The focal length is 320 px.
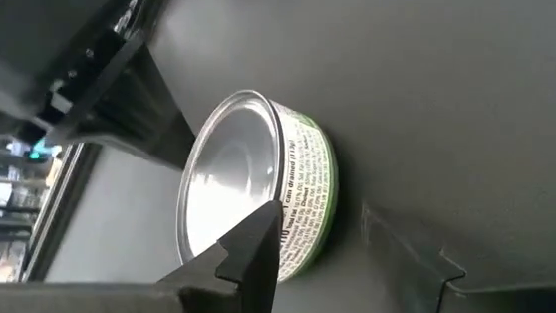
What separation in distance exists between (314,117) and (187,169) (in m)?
0.068

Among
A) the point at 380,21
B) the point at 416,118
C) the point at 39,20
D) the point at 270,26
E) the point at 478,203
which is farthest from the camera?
the point at 270,26

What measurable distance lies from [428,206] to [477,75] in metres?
0.047

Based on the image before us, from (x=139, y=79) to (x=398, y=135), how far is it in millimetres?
113

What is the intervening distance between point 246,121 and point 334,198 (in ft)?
0.162

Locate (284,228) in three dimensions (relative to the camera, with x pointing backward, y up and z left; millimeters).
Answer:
(-114, -25, -2)

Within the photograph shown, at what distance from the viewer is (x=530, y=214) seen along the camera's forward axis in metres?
0.085

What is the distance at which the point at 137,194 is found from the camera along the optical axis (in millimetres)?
298

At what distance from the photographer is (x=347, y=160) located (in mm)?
136

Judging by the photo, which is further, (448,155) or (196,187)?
(196,187)

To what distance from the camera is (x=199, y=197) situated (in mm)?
154

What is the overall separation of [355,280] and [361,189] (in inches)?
1.36

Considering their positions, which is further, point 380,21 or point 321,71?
point 321,71

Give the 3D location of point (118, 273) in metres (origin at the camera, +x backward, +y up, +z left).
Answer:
(-0.290, -0.103, 0.141)

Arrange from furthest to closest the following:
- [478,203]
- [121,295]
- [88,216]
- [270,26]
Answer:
[88,216] → [270,26] → [478,203] → [121,295]

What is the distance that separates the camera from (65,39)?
7.4 centimetres

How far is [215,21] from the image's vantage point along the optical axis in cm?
25.9

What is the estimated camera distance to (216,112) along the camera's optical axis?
6.09 inches

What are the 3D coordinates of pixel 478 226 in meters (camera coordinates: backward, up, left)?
(-0.094, -0.021, -0.061)

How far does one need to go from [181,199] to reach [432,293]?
0.126 m

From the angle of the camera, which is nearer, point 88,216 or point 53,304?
point 53,304

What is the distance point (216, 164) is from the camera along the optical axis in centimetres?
15.1

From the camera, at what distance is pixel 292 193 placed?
0.116 metres
